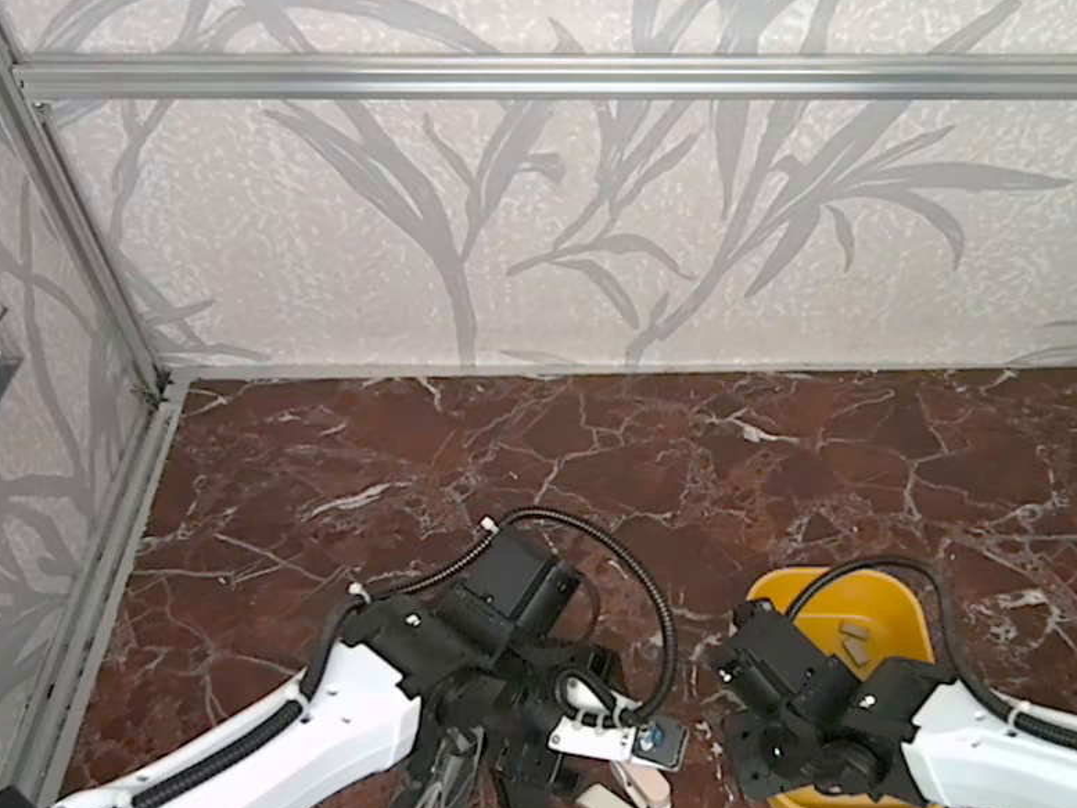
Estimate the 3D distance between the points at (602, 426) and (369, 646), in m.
0.646
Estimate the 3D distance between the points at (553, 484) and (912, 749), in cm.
60.5
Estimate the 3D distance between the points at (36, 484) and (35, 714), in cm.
23.0
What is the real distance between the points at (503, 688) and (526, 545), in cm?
9.1
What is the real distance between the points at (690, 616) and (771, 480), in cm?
20.4
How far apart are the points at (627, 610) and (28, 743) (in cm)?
59.5
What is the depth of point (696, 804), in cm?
90.4
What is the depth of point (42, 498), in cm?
105.4
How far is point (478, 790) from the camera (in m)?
0.906
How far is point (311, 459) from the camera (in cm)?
115.6
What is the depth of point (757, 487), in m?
1.133
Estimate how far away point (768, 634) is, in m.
0.687
